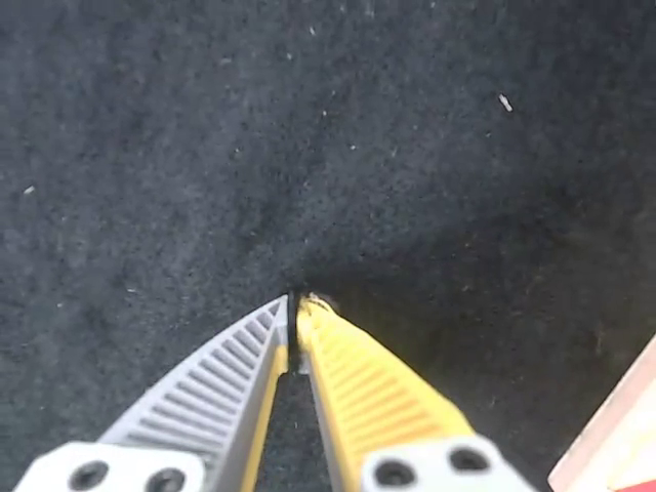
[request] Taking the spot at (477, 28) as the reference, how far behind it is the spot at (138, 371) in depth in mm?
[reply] 21 mm
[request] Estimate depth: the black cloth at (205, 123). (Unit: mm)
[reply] 113 mm
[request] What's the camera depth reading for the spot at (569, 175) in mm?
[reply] 116 mm
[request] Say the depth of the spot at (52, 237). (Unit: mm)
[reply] 120 mm
